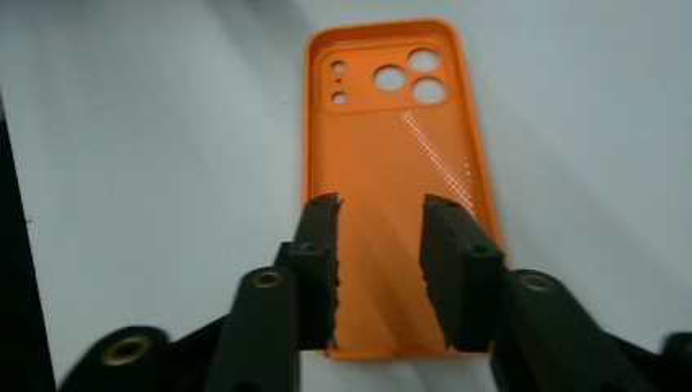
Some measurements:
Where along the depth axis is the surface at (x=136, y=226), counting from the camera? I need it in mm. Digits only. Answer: 159
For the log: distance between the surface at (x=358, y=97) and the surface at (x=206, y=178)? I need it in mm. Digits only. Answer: 82
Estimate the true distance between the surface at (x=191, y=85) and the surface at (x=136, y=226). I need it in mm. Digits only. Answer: 81
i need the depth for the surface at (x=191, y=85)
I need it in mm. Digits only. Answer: 191
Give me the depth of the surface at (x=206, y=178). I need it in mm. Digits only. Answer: 165
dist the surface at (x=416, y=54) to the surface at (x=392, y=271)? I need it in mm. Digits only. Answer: 112
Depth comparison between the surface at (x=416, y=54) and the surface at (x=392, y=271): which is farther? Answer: surface at (x=416, y=54)
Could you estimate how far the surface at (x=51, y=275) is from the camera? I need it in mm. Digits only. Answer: 154
